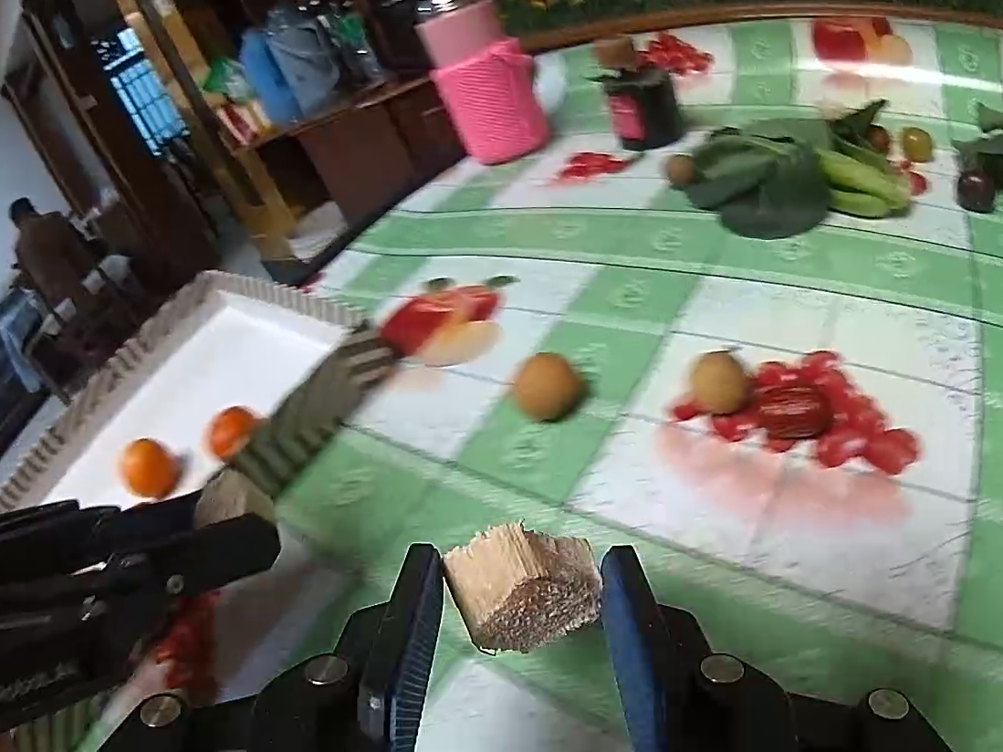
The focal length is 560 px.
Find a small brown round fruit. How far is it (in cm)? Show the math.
Position in the image: (544, 387)
Edge pixels: (522, 363), (570, 411)
Size in pixels = sqrt((570 - 522)**2 + (411 - 363)**2) = 68 px
Actual size ~ 2.7 cm
Depth = focal length * actual size / size in pixels = 560 * 2.7 / 68 = 22.2 cm
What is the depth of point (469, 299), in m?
0.316
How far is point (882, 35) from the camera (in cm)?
30.7
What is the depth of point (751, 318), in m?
0.228
